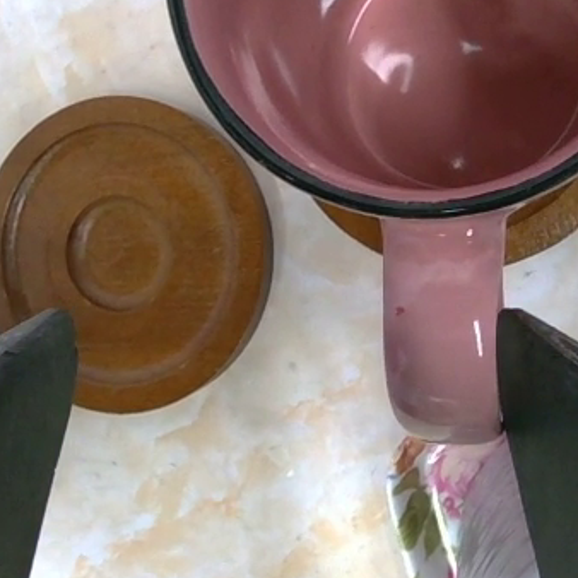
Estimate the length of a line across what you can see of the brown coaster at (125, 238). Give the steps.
True size ≈ 11.0 cm
Edge pixels: (15, 147), (238, 351)
Size in the image = sqrt((238 - 15)^2 + (351 - 147)^2) = 302 px
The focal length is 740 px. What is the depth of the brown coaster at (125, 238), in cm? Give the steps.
Distance from the camera = focal length * true size / size in the image = 740 * 11.0 / 302 = 27.0 cm
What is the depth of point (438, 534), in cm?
23.3
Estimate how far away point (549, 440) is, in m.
0.118
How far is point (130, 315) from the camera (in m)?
0.256
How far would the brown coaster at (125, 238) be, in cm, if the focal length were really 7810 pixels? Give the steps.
Distance from the camera = focal length * true size / size in the image = 7810 * 11.0 / 302 = 284.5 cm
